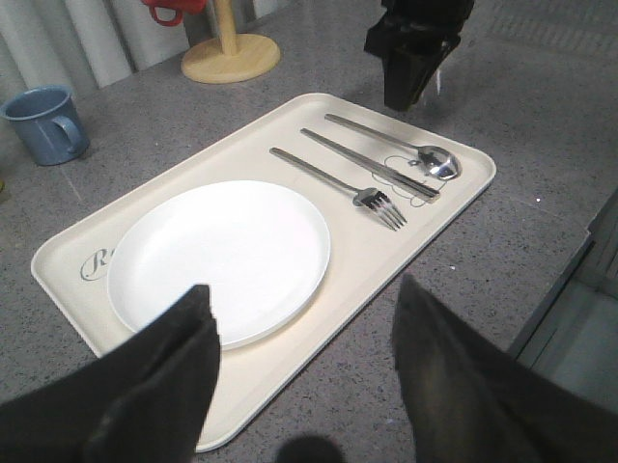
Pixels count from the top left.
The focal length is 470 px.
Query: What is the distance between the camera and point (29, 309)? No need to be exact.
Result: 40 cm.
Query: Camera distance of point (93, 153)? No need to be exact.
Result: 57 cm.
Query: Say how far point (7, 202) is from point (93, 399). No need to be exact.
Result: 54 cm.
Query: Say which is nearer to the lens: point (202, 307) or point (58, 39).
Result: Point (202, 307).
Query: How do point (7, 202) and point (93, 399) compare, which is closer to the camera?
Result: Point (93, 399).
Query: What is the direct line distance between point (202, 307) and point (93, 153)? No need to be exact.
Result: 53 cm.
